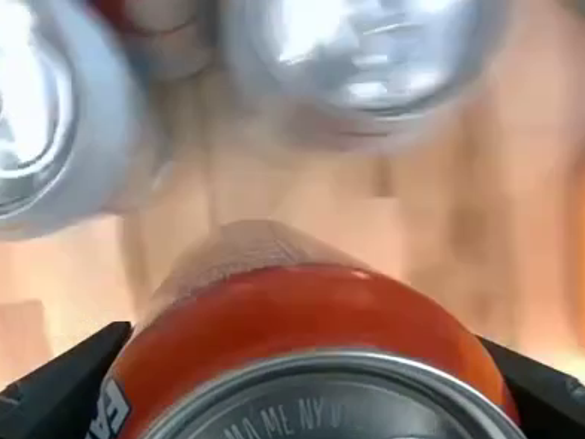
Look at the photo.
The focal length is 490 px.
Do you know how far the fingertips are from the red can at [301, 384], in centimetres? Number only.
4.9

